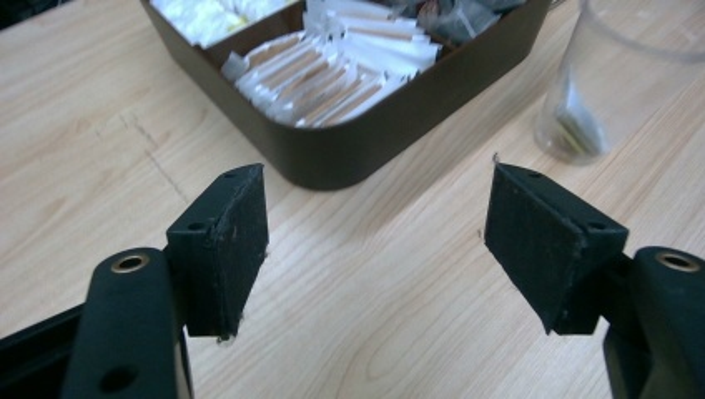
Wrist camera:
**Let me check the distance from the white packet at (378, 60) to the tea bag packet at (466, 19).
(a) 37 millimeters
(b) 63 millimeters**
b

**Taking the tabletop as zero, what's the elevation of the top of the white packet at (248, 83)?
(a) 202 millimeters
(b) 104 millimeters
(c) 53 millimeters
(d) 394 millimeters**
c

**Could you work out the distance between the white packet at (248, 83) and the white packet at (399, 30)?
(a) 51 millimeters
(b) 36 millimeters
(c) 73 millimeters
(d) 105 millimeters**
d

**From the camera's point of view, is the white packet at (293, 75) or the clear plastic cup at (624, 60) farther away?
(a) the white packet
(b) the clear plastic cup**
a

